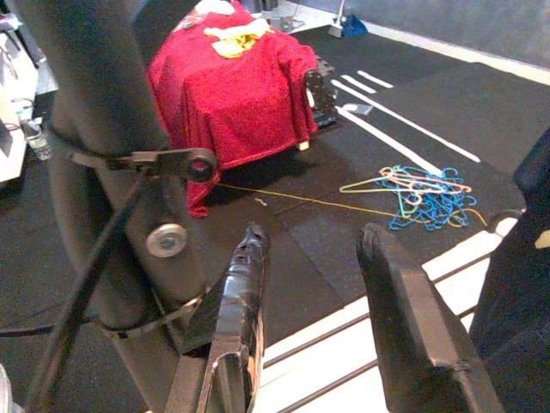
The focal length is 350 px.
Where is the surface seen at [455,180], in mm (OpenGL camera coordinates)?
(649, 89, -1262)

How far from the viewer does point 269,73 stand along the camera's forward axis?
1125 millimetres

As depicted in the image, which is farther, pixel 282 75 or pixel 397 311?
pixel 282 75

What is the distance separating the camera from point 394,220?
1148 mm

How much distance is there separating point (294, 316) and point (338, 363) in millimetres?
165

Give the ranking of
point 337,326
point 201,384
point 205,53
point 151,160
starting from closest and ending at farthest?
point 201,384 → point 151,160 → point 337,326 → point 205,53

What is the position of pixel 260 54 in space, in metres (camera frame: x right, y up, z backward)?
(-0.056, 0.496, -1.148)

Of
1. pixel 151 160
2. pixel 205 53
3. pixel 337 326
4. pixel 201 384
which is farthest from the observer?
pixel 205 53

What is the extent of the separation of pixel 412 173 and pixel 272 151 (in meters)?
0.546

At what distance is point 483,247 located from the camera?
1.033 metres

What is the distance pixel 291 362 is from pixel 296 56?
2.981 feet

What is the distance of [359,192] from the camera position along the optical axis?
1267 mm

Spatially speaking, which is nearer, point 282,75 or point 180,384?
point 180,384

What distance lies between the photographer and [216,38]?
1.233 meters

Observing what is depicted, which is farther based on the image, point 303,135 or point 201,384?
point 303,135

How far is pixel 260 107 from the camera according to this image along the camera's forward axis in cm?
110.2

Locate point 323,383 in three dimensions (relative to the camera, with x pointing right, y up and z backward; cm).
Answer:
(10.4, -40.4, -78.3)

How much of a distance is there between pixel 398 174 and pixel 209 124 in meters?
0.723

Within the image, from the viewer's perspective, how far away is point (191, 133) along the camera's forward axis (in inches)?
42.69

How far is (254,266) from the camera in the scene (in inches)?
3.23

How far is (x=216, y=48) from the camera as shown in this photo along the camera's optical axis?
119.2 cm

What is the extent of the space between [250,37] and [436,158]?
84.0cm

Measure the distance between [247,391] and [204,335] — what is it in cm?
1.3
